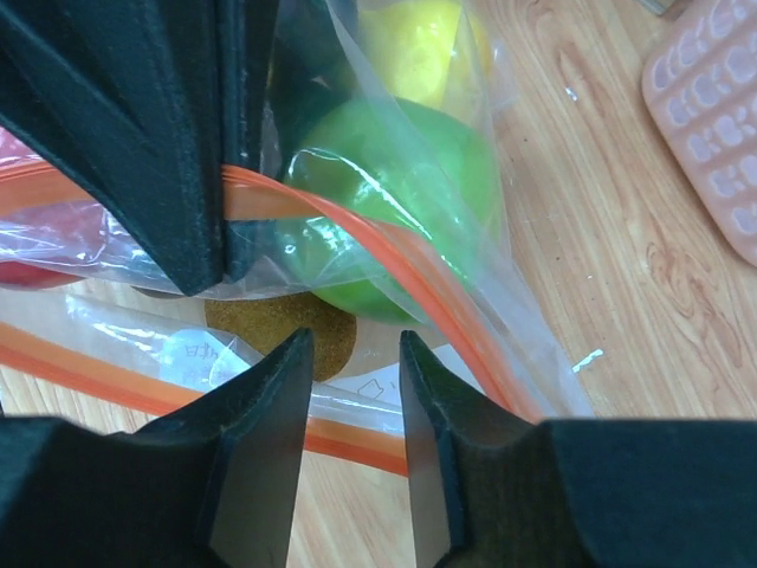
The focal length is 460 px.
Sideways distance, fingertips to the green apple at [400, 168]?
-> Right 0.6 in
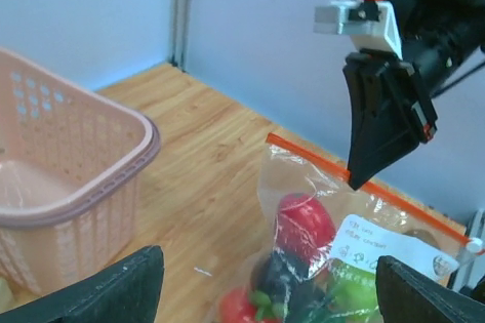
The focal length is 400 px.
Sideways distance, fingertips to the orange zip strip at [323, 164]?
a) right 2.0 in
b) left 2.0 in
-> a
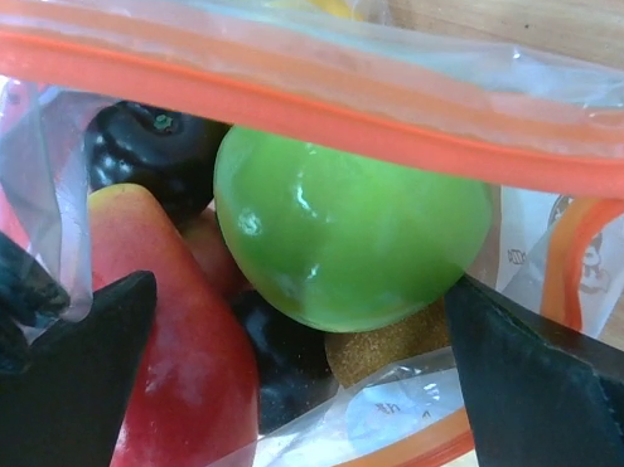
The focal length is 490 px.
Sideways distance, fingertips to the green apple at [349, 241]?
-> Right 0.5 in
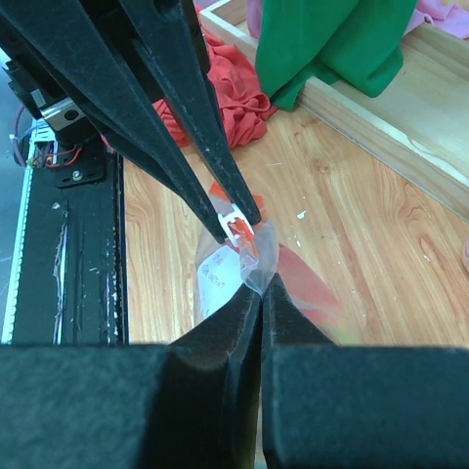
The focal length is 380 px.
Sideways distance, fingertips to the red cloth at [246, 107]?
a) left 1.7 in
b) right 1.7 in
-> a
